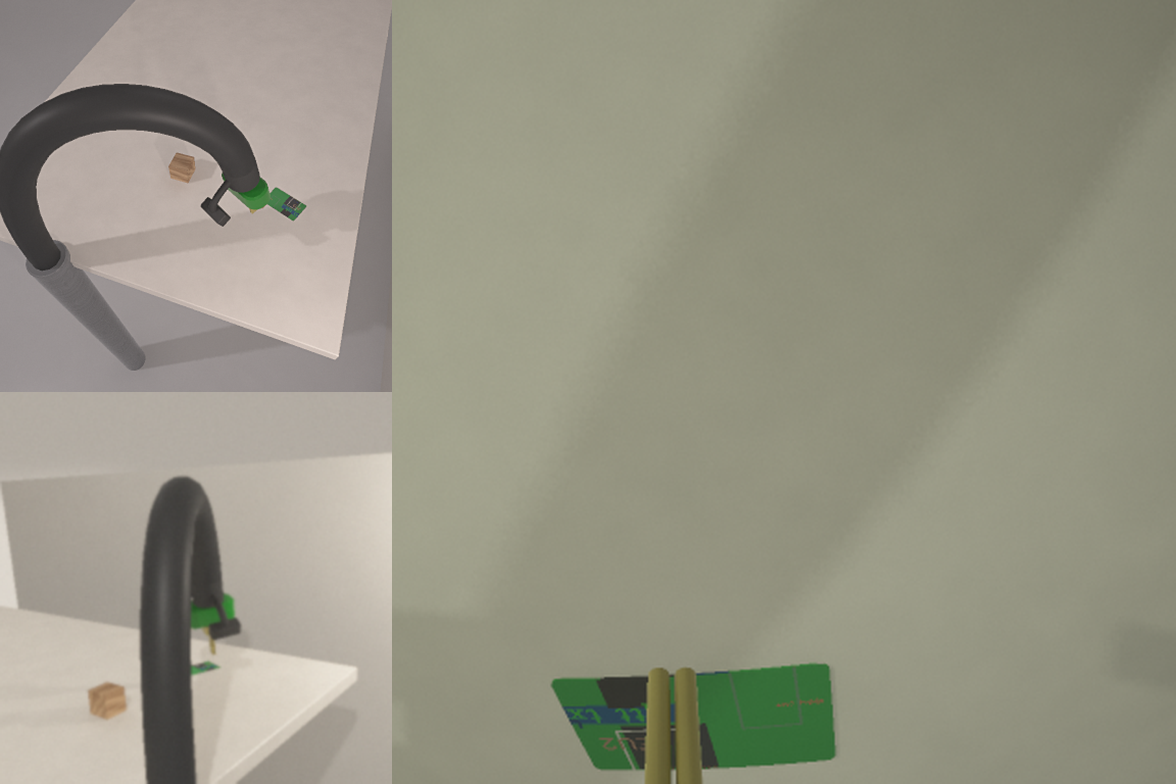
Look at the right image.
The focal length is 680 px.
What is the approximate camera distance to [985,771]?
22.1 cm

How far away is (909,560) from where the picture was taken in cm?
16.8

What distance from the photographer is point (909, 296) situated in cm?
13.6

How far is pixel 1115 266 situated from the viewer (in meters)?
0.135

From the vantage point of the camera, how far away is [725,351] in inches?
5.51

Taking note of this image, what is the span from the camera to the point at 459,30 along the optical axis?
106 mm

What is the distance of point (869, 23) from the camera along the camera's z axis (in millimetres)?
112

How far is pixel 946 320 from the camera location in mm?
139

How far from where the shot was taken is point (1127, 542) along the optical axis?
17.1cm
